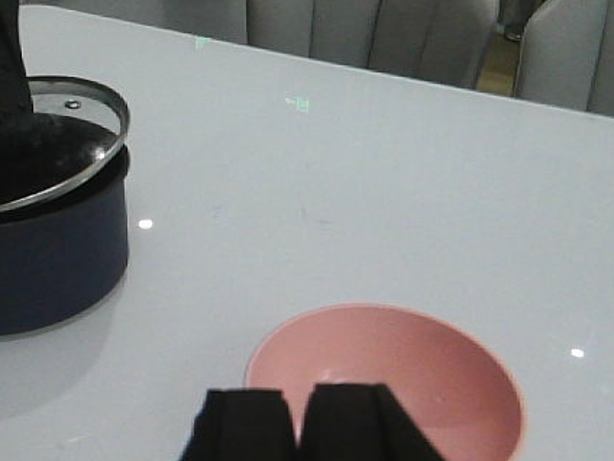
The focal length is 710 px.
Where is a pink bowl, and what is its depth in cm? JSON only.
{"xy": [453, 387], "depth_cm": 39.0}
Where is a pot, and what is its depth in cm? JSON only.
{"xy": [6, 257], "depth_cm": 41.6}
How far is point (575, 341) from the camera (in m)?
0.48
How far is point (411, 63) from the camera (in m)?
1.37
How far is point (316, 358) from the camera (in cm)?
39.7
